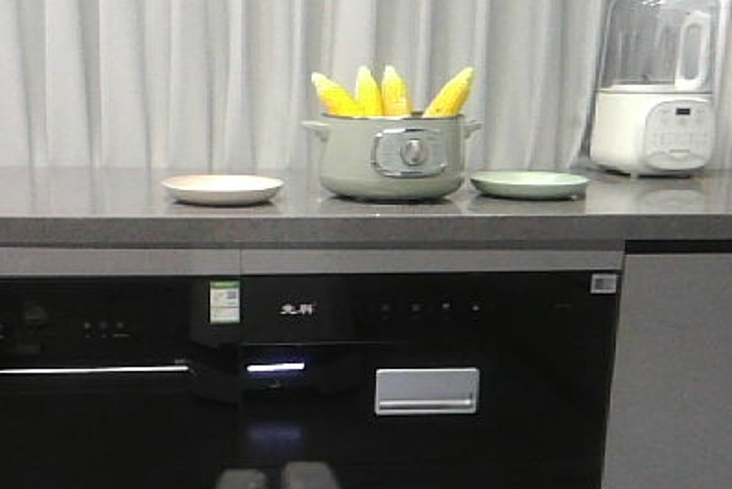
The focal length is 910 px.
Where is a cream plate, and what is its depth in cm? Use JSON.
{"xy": [190, 189], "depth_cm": 139.7}
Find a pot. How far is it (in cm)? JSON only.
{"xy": [375, 157], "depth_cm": 141.2}
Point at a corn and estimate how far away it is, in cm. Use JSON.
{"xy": [448, 102], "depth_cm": 149.3}
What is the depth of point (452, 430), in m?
1.449
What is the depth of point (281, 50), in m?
1.886
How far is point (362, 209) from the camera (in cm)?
139.0
